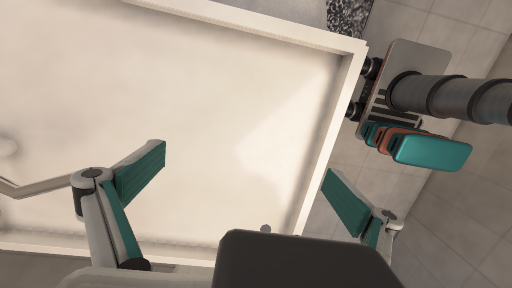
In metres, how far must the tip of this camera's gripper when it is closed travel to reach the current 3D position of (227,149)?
0.378

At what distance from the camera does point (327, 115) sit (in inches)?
19.81

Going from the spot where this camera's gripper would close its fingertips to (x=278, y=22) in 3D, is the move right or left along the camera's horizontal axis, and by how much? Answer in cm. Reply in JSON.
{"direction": "right", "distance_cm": 5.4}

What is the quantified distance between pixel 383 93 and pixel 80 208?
110.7cm

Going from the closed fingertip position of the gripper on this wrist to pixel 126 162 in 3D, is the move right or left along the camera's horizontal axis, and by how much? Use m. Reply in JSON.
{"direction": "left", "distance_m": 0.072}

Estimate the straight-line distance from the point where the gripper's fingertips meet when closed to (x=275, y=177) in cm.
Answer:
42.6

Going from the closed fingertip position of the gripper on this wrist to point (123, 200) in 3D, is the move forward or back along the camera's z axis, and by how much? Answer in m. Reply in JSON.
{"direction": "back", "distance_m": 0.061}

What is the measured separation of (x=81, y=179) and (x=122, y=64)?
0.474 m

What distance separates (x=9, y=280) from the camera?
0.944 m

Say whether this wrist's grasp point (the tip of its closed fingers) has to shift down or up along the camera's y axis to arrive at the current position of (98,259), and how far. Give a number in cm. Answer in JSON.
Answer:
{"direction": "down", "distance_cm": 2.1}

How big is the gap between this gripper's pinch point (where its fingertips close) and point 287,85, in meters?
0.373

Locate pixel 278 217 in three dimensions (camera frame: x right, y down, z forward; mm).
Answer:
(76, 248, 638)

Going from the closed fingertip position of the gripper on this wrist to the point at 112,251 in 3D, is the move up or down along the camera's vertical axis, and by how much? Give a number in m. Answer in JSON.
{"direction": "down", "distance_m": 0.019}

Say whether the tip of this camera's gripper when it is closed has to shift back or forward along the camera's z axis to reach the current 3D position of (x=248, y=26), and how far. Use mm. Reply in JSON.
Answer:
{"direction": "forward", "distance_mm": 225}

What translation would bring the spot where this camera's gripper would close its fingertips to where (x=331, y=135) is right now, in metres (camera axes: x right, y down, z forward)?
(0.203, -0.043, 0.321)

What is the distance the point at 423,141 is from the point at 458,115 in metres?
0.125

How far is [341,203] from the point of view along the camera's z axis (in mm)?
147

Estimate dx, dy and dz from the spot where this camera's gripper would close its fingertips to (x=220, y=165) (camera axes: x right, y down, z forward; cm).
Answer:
(-9.8, 4.3, 38.7)

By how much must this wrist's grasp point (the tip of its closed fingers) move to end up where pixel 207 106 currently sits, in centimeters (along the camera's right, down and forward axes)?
(-12.1, -11.9, 32.6)

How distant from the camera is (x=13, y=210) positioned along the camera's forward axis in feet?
1.868
